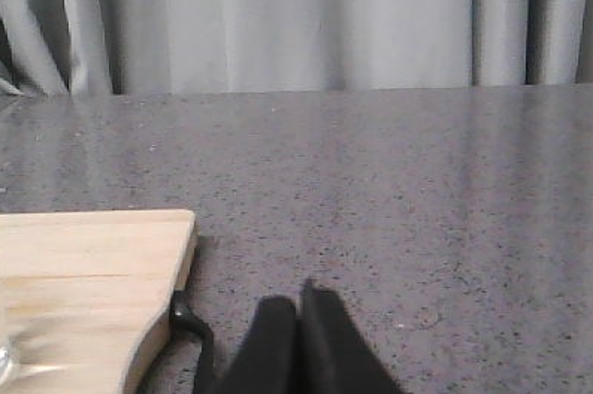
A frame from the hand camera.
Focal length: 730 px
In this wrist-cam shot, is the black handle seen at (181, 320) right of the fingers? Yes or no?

No.

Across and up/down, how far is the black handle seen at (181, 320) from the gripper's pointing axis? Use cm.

4.8 cm left, then 10.2 cm down.

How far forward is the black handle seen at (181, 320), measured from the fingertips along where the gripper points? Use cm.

Approximately 16.0 cm.

